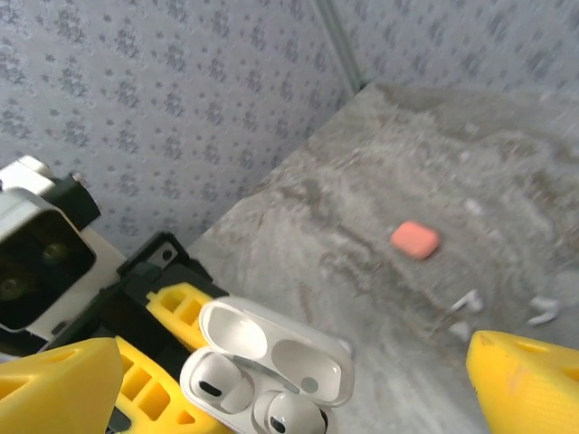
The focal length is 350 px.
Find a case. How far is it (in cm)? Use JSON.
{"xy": [284, 354], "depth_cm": 11.9}
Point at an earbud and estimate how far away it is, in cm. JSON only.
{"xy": [280, 411], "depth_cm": 10.8}
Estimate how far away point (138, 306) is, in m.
0.171
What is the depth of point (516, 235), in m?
0.420
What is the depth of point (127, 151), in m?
0.686
